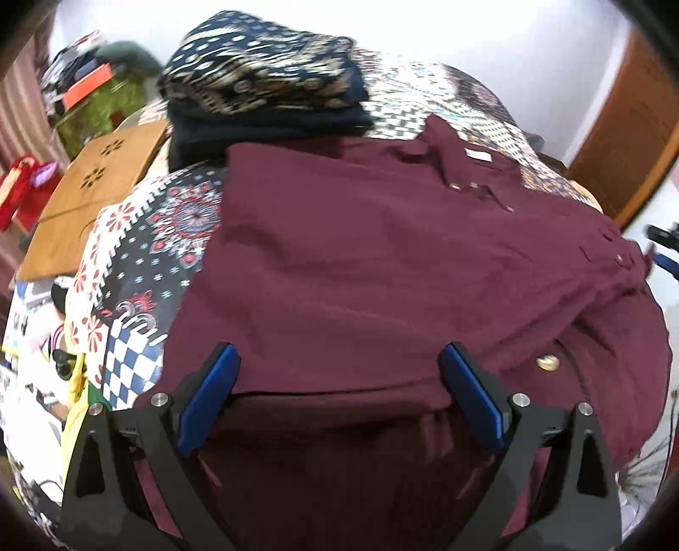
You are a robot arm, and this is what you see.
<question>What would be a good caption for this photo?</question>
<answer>A gripper reaches toward a maroon shirt spread out on a patterned cloth in a cluttered room.</answer>
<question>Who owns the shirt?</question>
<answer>The photo doesn't show who owns the shirt, so I can't tell.</answer>
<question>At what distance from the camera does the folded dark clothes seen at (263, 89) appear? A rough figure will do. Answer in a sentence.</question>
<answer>It's roughly 19 cm from the lens.</answer>
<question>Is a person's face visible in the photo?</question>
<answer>No, there is no face visible in the photo.</answer>
